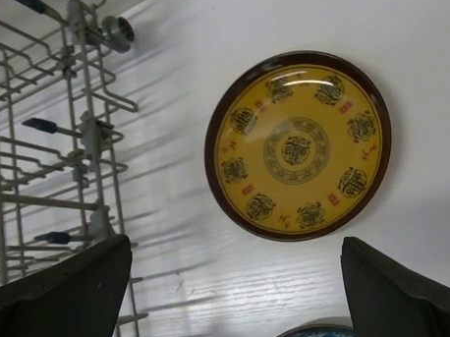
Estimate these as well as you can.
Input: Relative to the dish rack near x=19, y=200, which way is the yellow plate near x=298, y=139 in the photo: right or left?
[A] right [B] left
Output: A
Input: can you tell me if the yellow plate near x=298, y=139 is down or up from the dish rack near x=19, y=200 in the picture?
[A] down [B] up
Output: B
